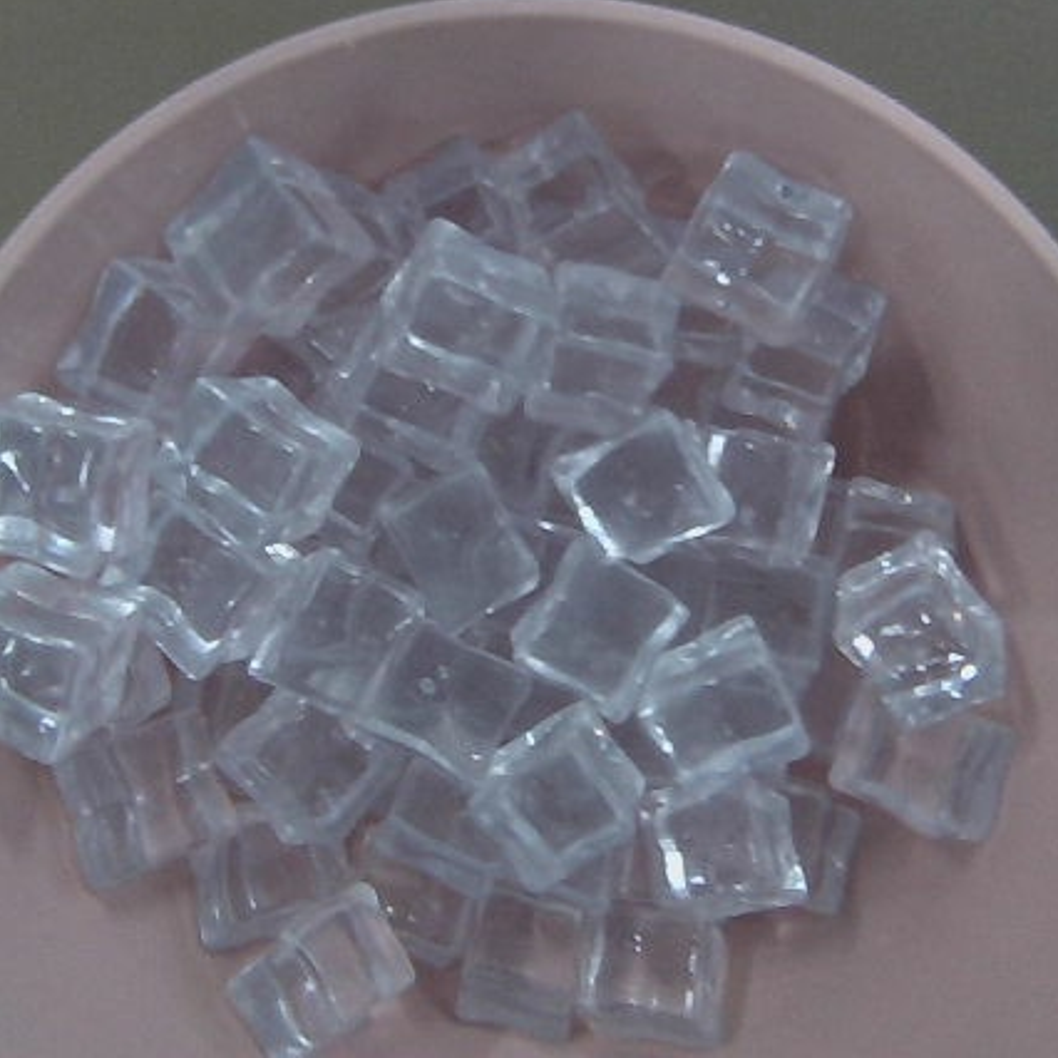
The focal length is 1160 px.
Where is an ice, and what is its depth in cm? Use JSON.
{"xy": [48, 475], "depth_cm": 17.3}
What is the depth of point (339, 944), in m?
0.197
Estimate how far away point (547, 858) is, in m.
0.192
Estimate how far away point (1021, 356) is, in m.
0.187
